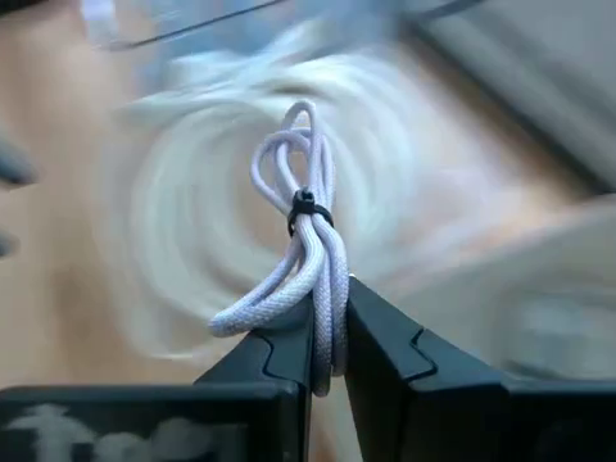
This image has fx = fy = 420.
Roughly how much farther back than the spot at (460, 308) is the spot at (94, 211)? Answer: roughly 56 mm
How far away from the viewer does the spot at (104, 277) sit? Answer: roughly 279 mm
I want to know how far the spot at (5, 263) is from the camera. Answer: roughly 290 mm
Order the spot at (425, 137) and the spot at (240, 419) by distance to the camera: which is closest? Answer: the spot at (240, 419)
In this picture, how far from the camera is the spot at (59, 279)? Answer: roughly 282 mm
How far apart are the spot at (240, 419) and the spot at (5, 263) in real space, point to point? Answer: roughly 332 mm
